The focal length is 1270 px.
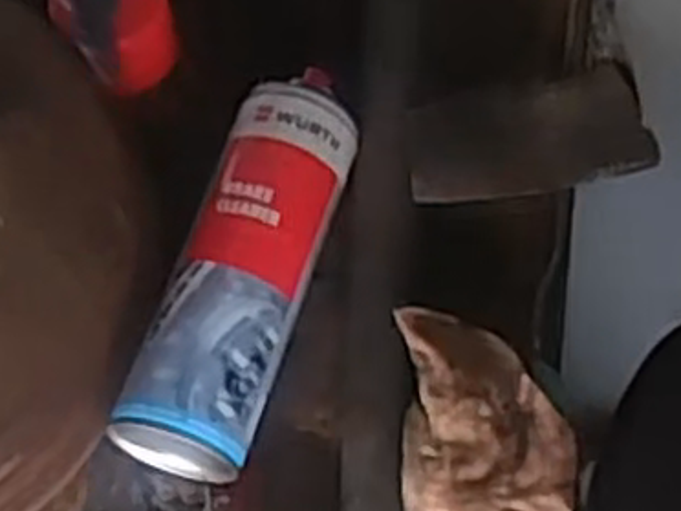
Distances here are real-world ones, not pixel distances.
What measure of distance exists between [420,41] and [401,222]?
0.150m

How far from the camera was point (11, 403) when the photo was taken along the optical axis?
1.844ft

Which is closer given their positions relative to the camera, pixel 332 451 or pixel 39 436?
pixel 39 436

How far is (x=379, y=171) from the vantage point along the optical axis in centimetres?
66.0

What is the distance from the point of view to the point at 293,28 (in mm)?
746

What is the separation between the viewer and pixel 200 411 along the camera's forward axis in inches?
22.60

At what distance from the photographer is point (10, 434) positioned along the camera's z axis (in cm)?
55.9

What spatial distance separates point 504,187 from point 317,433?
15.7 cm

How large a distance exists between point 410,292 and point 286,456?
104 mm

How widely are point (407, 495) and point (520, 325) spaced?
0.358 feet

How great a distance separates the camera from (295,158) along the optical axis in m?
0.629

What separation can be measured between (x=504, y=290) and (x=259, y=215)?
13.0 centimetres

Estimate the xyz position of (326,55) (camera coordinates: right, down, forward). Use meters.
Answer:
(-0.008, -0.119, 0.758)

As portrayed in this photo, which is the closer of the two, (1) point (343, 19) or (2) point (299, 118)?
(2) point (299, 118)

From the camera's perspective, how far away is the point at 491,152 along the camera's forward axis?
0.653 m

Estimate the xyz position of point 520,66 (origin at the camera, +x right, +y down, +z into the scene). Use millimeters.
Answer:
(107, -112, 756)

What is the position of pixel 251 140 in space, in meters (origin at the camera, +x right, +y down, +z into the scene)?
(-0.044, -0.058, 0.636)

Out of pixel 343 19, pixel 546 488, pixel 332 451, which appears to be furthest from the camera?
pixel 343 19

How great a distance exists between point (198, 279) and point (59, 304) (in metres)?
0.066

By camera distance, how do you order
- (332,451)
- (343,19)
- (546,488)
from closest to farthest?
(546,488)
(332,451)
(343,19)

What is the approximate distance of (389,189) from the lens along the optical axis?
2.157 ft

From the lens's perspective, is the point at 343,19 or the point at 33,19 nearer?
the point at 33,19

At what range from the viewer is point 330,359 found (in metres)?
0.643
